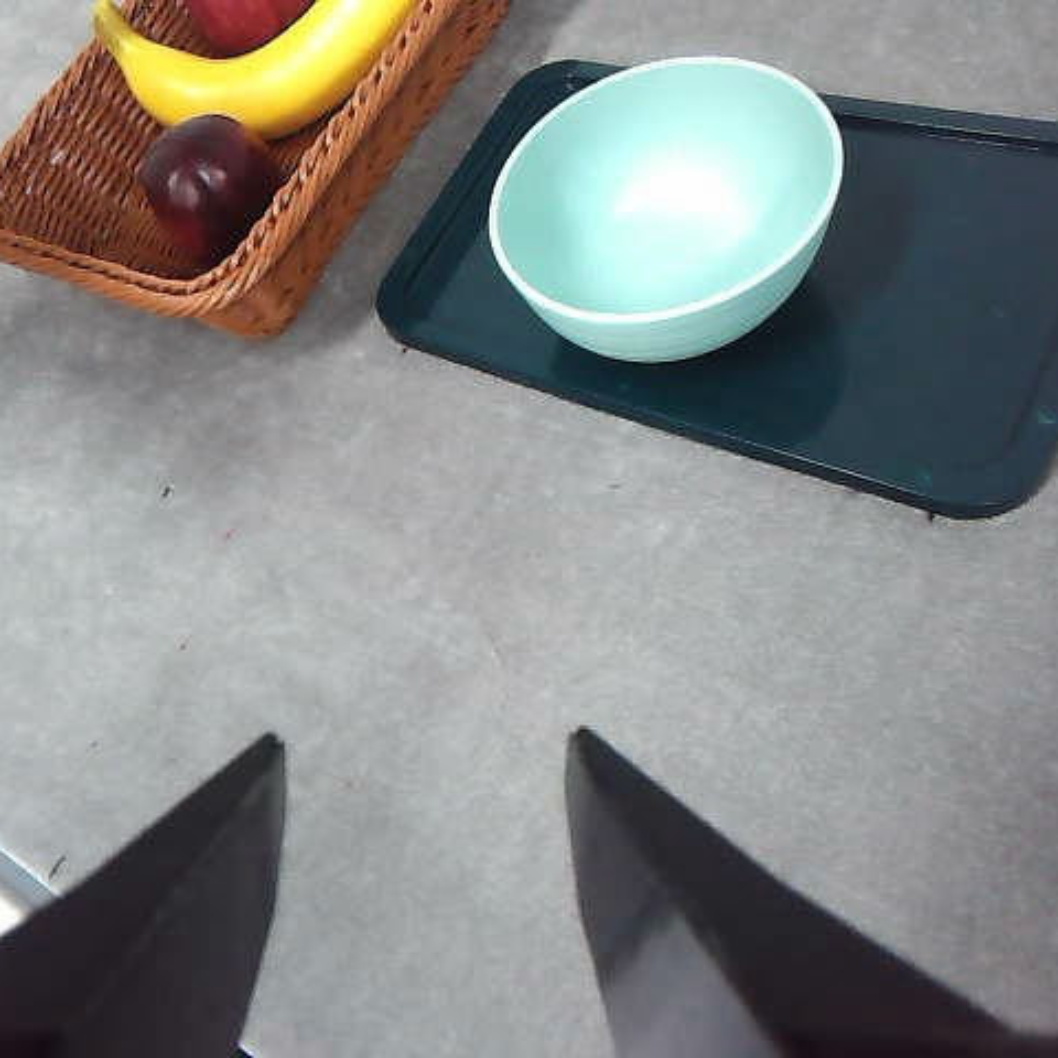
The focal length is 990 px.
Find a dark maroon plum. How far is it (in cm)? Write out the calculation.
Location: (208, 181)
Edge pixels: (157, 217), (265, 145)
Apparent size = sqrt((265 - 157)^2 + (217 - 145)^2) = 130 px
Real size ≈ 5.9 cm
Depth = focal length * real size / apparent size = 990 * 5.9 / 130 = 44.9 cm
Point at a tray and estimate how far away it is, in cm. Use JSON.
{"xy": [955, 331], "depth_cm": 34.5}
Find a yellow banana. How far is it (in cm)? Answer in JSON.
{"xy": [276, 73], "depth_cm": 46.9}
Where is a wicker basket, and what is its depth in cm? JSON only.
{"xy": [69, 175], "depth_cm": 51.4}
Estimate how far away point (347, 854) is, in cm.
33.6
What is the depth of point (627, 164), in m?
0.397
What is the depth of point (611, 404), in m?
0.378
